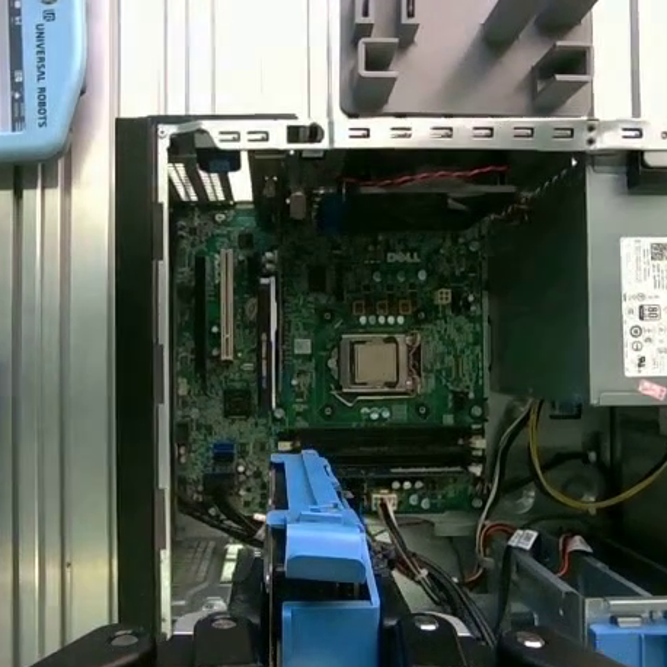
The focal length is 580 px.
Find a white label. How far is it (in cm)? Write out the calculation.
Location: (658, 265)
Endpoints: (658, 238), (662, 376)
Span in the image = √((662 - 658)² + (376 - 238)²) = 138 px
Physical span ≈ 7.7 cm
Distance = focal length · physical span / span in the image = 580 · 7.7 / 138 = 32.4 cm
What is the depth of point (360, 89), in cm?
45.1
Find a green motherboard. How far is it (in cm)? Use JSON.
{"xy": [341, 335], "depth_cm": 45.5}
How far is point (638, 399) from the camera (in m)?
0.32
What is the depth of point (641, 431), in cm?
42.7
